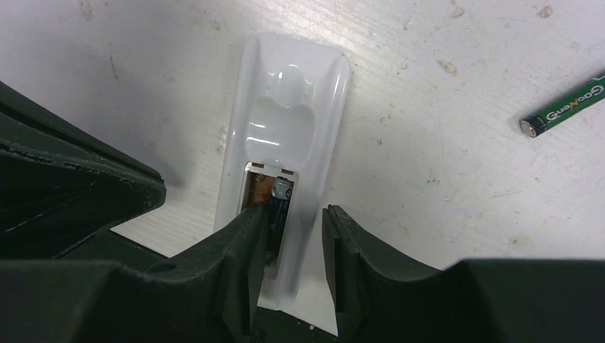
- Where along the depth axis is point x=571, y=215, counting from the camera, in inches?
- 6.0 in.
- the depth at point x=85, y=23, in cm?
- 15.0 cm.
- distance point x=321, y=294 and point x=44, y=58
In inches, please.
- 7.6 in.
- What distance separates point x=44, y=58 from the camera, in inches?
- 6.1 in.
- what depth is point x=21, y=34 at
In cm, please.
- 15.3 cm.
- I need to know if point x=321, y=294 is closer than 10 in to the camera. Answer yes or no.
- Yes.
